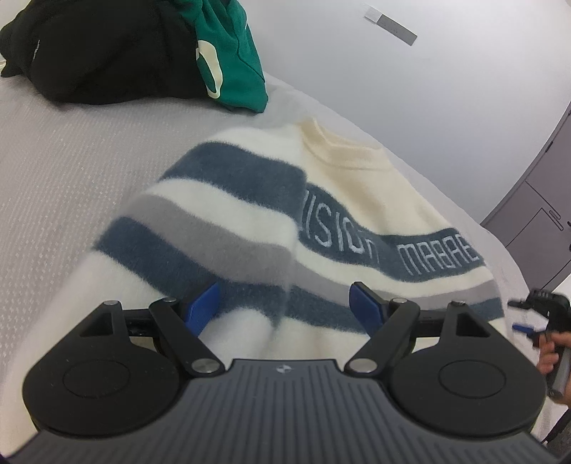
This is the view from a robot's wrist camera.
**Question:** Between the white wall at [428, 89] and the black garment at [106, 53], how far is it (cm)? Round it.
**Answer:** 183

**Question:** Between the green garment at [232, 60] and the surface at [124, 385], how far is it (cm)? Round it.
**Answer:** 51

**Question:** Between the surface at [474, 97] and the surface at [363, 171], how far is it (cm)? Round it.
**Answer:** 172

**Question:** Between the surface at [368, 117] and the surface at [272, 67], how far is it (cm)? Round it.
**Answer:** 73

**Question:** Between the surface at [122, 98] and the surface at [80, 190], how far is it (cm)? Round it.
**Answer:** 21

**Question:** Is the green garment at [232, 60] further away from the camera than the white wall at [428, 89]? Answer yes or no.
**Answer:** no

**Question:** Estimate how far from the lens the black garment at [106, 53] is. Give it in cm. Round it.
**Answer:** 23

**Question:** Is it the surface at [80, 190] or the surface at [124, 385] that's closer to the camera?
**Answer:** surface at [124, 385]

